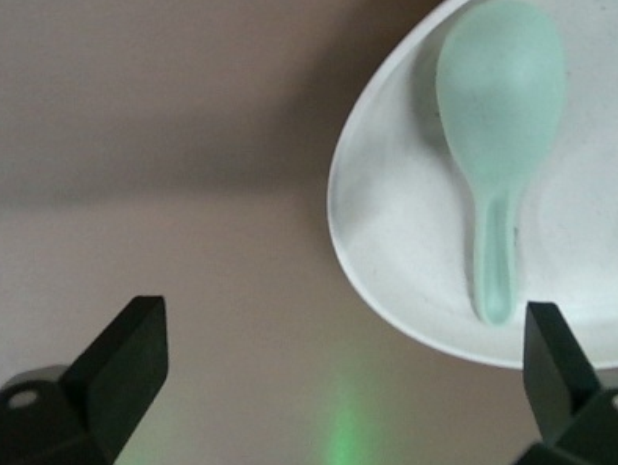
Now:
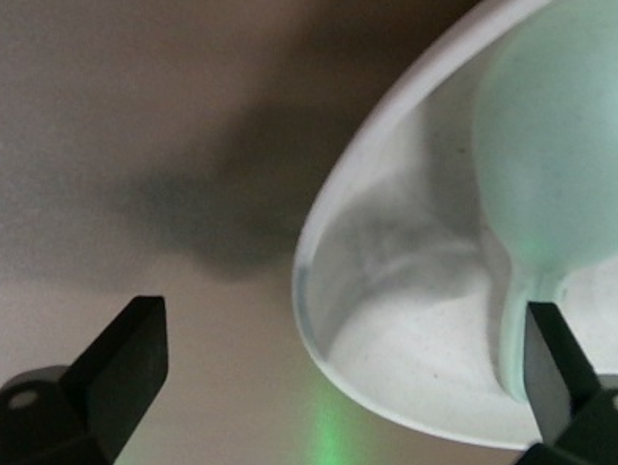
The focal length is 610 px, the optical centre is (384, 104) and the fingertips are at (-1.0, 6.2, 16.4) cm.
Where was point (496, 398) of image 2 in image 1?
[473, 322]
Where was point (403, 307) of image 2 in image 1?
[400, 226]
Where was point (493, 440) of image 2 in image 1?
[471, 354]
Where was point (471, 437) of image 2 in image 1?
[454, 349]
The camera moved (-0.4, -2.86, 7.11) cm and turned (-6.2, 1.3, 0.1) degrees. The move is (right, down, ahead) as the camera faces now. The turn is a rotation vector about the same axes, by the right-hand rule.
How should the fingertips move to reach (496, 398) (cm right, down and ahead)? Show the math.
Same point in image 1: (473, 322)
Lens distortion: small
Without the rotation = (473, 322) rotated by (6.2, -1.3, -0.1) degrees = (457, 249)
Shift in y = 249 - 398 = -149 px
Pixels from centre = 249 - 104 = 145 px
Depth = (focal length × move down - pixels from centre × move ahead) / shift = (610 × (-2.86) - 145 × 7.11) / (-149) = (-1744.6 - 1030.95) / (-149) = -2775.55 / (-149) = 18.6 cm
Right of the camera = (x - centre x) × depth / focal length = (496 - 384) × 18.6 / 610 = 3.4 cm
Down from the camera = (y - centre y) × depth / focal length = (398 - 104) × 18.6 / 610 = 9.0 cm
From the fingertips = (right, down, depth) - fingertips = (3.4, 9.0, 18.6) - (-1.0, 6.2, 16.4) = (4.4, 2.8, 2.2) cm
Between the fingers? no
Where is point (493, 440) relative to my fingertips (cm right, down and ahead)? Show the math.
Same point in image 1: (471, 354)
Lens distortion: small
Without the rotation = (471, 354) rotated by (6.2, -1.3, -0.1) degrees = (454, 279)
Shift in y = 279 - 440 = -161 px
Pixels from centre = 279 - 104 = 175 px
Depth = (focal length × move down - pixels from centre × move ahead) / shift = (610 × (-2.86) - 175 × 7.11) / (-161) = (-1744.6 - 1244.25) / (-161) = -2988.85 / (-161) = 18.6 cm
Right of the camera = (x - centre x) × depth / focal length = (493 - 384) × 18.6 / 610 = 3.3 cm
Down from the camera = (y - centre y) × depth / focal length = (440 - 104) × 18.6 / 610 = 10.2 cm
From the fingertips = (right, down, depth) - fingertips = (3.3, 10.2, 18.6) - (-1.0, 6.2, 16.4) = (4.3, 4.0, 2.2) cm
Between the fingers? no
